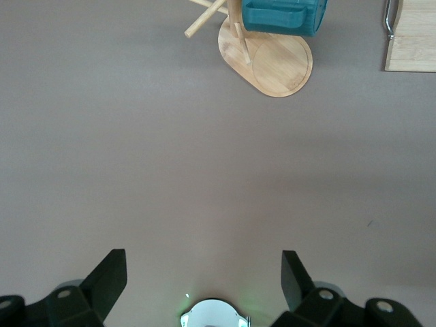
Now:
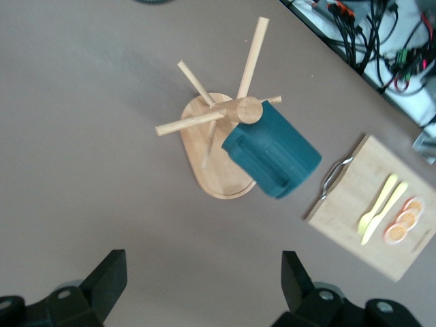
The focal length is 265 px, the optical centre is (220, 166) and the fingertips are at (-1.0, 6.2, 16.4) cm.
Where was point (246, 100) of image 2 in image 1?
out of view
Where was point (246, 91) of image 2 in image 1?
out of view
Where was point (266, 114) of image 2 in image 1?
out of view
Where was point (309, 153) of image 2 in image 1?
out of view
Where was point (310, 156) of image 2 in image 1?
out of view
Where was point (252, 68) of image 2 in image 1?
out of view
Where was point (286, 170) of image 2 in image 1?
[298, 1]
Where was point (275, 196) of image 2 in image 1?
[297, 27]
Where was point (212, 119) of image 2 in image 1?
[219, 5]
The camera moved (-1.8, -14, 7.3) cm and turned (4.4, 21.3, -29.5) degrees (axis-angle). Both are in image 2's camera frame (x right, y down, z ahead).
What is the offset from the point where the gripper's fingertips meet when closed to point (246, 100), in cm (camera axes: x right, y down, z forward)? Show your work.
In image 1: out of view, so can't triangulate
Depth by eye ≈ 23.7 cm
Right of the camera = (x - centre x) * depth / focal length = (246 - 220) * 23.7 / 265 = 2.3 cm
Down from the camera = (y - centre y) * depth / focal length = (100 - 166) * 23.7 / 265 = -5.9 cm
Offset = (right, down, depth) - fingertips = (2.3, -5.9, 23.7) - (-1.0, 6.2, 16.4) = (3.3, -12.1, 7.3) cm
Between the fingers? no
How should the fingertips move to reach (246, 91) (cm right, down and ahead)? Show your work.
In image 1: out of view, so can't triangulate
Depth by eye ≈ 27.2 cm
Right of the camera = (x - centre x) * depth / focal length = (246 - 220) * 27.2 / 265 = 2.7 cm
Down from the camera = (y - centre y) * depth / focal length = (91 - 166) * 27.2 / 265 = -7.7 cm
Offset = (right, down, depth) - fingertips = (2.7, -7.7, 27.2) - (-1.0, 6.2, 16.4) = (3.7, -13.9, 10.8) cm
Between the fingers? no
